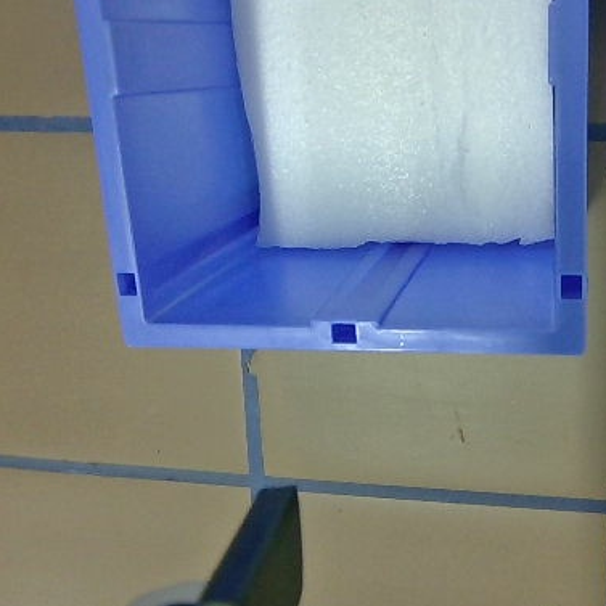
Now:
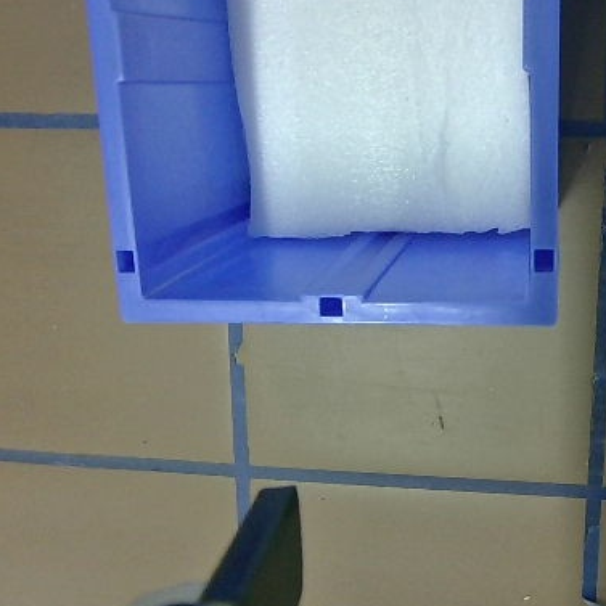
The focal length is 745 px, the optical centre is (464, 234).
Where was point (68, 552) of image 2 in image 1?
[82, 560]
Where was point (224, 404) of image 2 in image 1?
[236, 415]
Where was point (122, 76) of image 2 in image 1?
[118, 89]
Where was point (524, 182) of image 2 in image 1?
[547, 191]
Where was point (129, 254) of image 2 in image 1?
[130, 277]
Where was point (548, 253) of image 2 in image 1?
[576, 279]
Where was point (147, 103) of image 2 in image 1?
[146, 117]
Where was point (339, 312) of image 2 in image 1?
[353, 339]
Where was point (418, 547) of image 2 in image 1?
[437, 561]
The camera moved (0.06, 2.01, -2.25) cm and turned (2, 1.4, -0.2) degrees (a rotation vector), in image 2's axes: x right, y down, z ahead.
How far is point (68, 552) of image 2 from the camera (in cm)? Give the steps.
Same point in image 1: (82, 560)
Lens distortion: small
Corrected for the turn = (82, 560) rotated by (-2, -1.4, 0.2) degrees = (51, 595)
Disparity in y = 595 - 552 = 43 px
Pixels from centre = 595 - 234 = 361 px
Depth = (focal length * move down - pixels from centre * move ahead) / disparity = (745 * 2.01 - 361 * (-2.25)) / 43 = (1497.45 - (-812.25)) / 43 = 2309.7 / 43 = 53.7 cm
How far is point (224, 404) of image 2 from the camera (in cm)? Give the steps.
Same point in image 1: (236, 415)
Lens distortion: small
Corrected for the turn = (236, 415) rotated by (-2, -1.4, 0.2) degrees = (213, 443)
Disparity in y = 443 - 404 = 39 px
Pixels from centre = 443 - 234 = 209 px
Depth = (focal length * move down - pixels from centre * move ahead) / disparity = (745 * 2.01 - 209 * (-2.25)) / 39 = (1497.45 - (-470.25)) / 39 = 1967.7 / 39 = 50.5 cm
